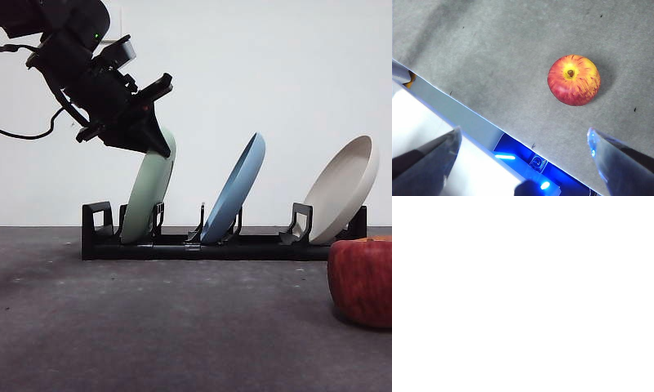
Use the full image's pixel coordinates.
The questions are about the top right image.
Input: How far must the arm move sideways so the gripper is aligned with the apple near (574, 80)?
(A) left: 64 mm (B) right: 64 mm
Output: (B) right: 64 mm
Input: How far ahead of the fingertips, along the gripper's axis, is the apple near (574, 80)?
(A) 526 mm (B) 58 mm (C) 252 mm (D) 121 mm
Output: (D) 121 mm
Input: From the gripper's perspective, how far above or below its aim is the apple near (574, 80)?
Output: Up: 5 mm
